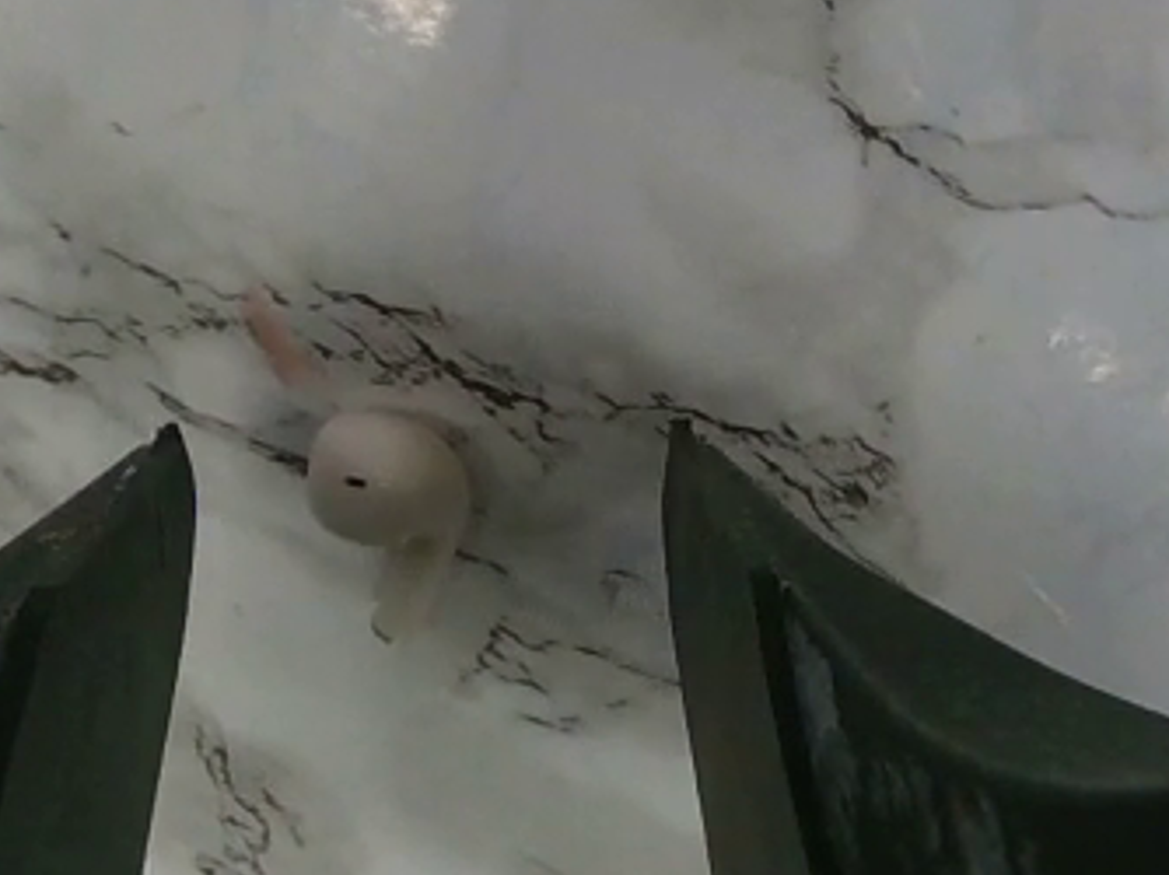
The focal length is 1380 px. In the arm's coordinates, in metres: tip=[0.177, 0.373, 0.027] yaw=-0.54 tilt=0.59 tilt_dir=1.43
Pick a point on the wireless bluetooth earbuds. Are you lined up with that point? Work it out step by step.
Wireless bluetooth earbuds: at (393, 477)
Going straight down, the gripper lands at: (432, 472)
Gap right in the image ≈ -0.004 m
Gap up in the image ≈ 0.000 m
Image right, in the arm's axes = (cos(yaw), sin(yaw)) = (cos(-0.54), sin(-0.54)) = (0.858, -0.514)
Image up, in the arm's axes = (-sin(yaw), cos(yaw)) = (0.514, 0.858)
Move = gap right × image right + gap up × image up = -0.004 × (0.858, -0.514) + 0.000 × (0.514, 0.858) = (-0.003, 0.002) m
Target = tip + move = (0.177, 0.373) + (-0.003, 0.002) = (0.174, 0.375) m
Distance to move = √((-0.003)² + 0.002²) = 0.004 m
Lined up (within 0.02 m)? 0.004 < 0.02, so yes
